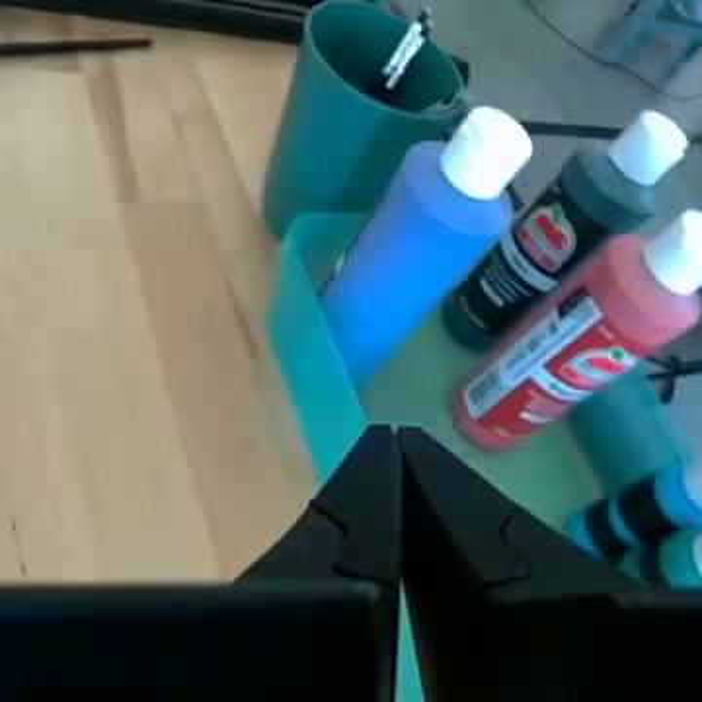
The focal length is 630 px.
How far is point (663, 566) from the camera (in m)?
0.285
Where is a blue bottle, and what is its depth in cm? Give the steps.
Pixel: (435, 225)
Edge pixels: (380, 204), (462, 275)
Size in pixels = √((462 − 380)² + (275 − 204)²) = 108 px
Real size ≈ 4.4 cm
Depth = focal length × real size / size in pixels = 630 × 4.4 / 108 = 25.7 cm
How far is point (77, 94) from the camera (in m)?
0.384
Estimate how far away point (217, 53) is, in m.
0.459
